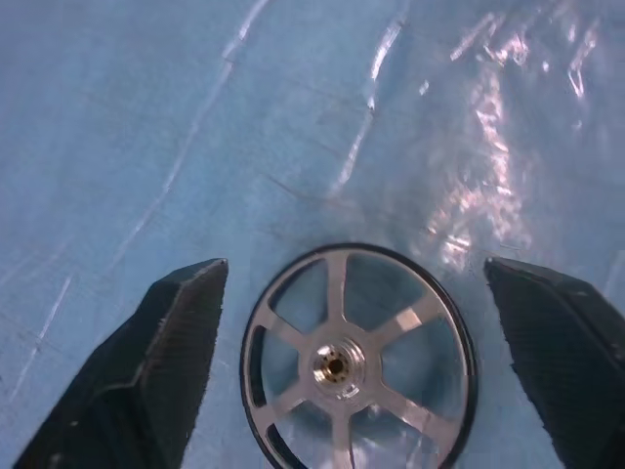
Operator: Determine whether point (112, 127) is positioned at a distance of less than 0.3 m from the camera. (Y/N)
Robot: Y
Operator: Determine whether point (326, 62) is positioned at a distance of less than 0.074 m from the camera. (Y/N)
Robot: N
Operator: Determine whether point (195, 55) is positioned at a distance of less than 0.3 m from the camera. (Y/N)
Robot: Y
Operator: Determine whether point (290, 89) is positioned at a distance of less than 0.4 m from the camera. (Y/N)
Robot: Y
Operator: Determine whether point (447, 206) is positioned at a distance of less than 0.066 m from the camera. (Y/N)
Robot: N
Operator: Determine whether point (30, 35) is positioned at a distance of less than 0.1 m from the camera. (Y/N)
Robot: N
